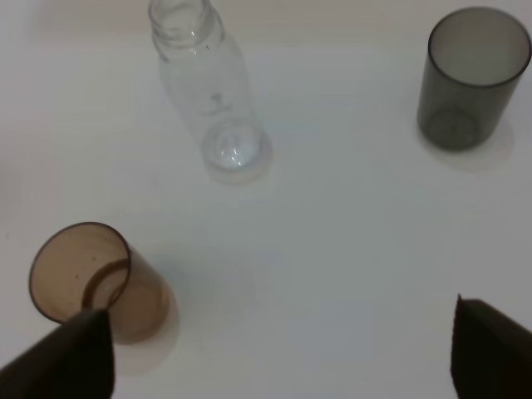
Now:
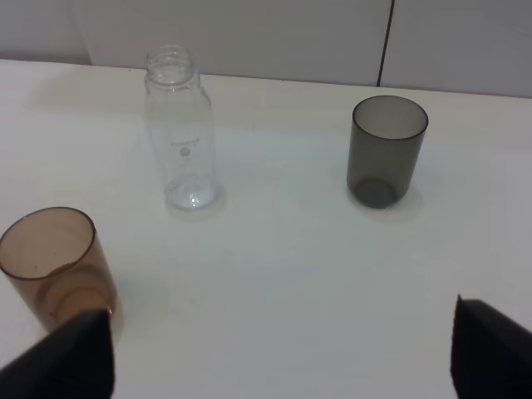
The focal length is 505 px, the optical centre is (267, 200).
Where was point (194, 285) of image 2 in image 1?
[248, 268]
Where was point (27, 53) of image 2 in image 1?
out of view
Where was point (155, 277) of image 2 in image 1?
[205, 259]
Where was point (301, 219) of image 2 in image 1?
[363, 174]
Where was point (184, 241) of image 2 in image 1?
[231, 212]
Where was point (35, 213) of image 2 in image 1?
[60, 233]
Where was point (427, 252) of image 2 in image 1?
[518, 209]
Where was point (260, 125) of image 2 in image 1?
[306, 41]
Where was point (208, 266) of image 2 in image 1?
[260, 243]
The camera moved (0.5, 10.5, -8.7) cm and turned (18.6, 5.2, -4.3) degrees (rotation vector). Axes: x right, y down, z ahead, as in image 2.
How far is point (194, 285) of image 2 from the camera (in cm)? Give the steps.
Same point in image 1: (248, 268)
Lens distortion: small
Corrected for the turn = (248, 268) rotated by (-18.6, -5.2, 4.3) degrees = (185, 447)
Disparity in y = 447 - 285 = 162 px
Pixels from centre = 447 - 200 = 247 px
Depth = (focal length * move down - pixels from centre * move ahead) / disparity = (505 * 10.5 - 247 * (-8.7)) / 162 = (5302.5 - (-2148.9)) / 162 = 7451.4 / 162 = 46.0 cm
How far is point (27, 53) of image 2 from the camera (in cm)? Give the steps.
Same point in image 1: out of view, so can't triangulate
Depth by eye ≈ 72.2 cm
